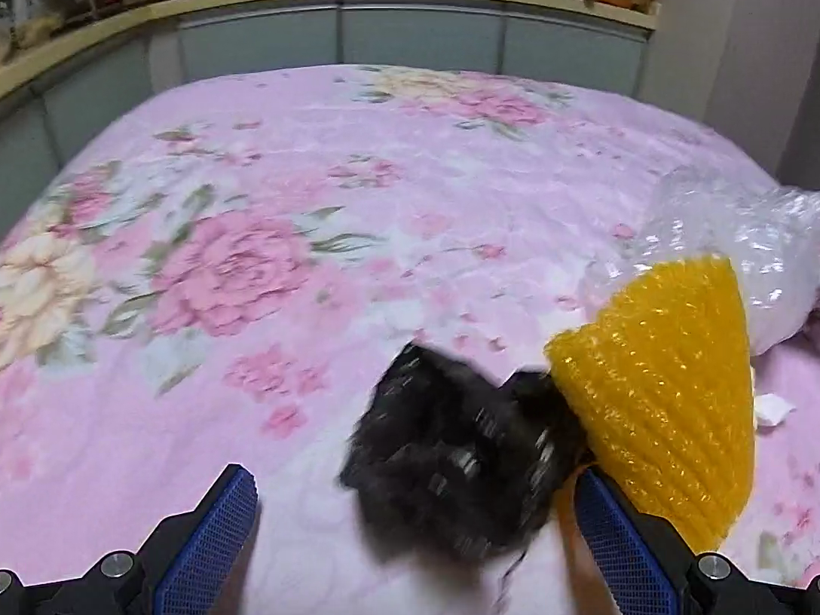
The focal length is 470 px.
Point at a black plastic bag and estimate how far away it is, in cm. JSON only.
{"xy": [456, 460], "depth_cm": 9.6}
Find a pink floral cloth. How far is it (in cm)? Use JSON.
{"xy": [209, 294], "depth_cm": 18.1}
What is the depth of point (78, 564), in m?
0.103
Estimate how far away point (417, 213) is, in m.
0.229
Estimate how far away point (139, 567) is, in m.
0.067
